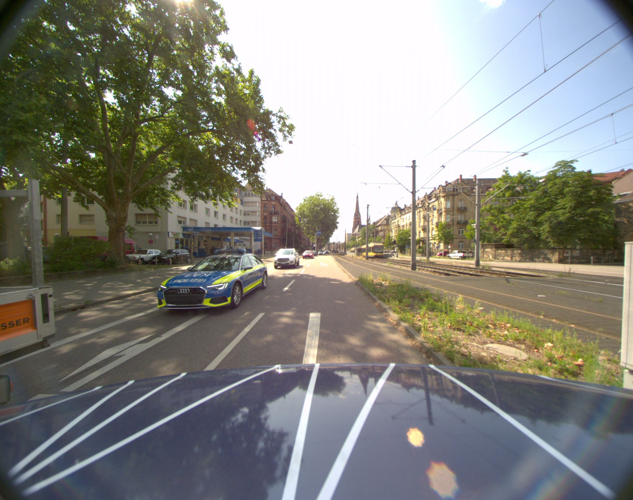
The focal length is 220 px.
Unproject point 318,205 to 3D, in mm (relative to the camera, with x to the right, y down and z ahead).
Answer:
(293, -14497, 68517)

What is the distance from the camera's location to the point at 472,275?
14750 millimetres

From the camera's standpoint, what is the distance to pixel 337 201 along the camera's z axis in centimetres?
7695

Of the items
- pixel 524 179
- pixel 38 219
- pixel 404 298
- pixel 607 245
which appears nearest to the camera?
pixel 404 298

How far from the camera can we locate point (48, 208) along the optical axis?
3361 cm

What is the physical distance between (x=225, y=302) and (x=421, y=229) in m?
79.4

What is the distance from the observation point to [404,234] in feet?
203

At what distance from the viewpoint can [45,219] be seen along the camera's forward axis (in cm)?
3351

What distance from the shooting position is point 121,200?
15817mm

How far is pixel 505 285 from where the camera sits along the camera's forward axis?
932 cm

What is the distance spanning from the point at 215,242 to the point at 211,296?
150 ft

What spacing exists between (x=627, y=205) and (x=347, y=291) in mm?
37175

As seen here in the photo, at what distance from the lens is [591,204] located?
24423mm

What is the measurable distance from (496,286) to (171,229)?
37831 millimetres

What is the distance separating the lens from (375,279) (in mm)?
11093

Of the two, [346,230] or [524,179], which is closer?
[524,179]

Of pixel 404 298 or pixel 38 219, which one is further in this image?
pixel 38 219

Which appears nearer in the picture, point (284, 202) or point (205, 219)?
point (205, 219)

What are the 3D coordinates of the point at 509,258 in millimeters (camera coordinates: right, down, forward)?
(27782, 813, 32139)

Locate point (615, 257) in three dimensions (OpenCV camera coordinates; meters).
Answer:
(33.96, 0.54, 25.33)

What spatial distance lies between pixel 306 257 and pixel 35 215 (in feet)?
143

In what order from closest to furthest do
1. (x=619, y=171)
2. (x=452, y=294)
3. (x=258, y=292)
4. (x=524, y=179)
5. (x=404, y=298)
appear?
(x=404, y=298) < (x=452, y=294) < (x=258, y=292) < (x=524, y=179) < (x=619, y=171)

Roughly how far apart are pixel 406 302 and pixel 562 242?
102 ft
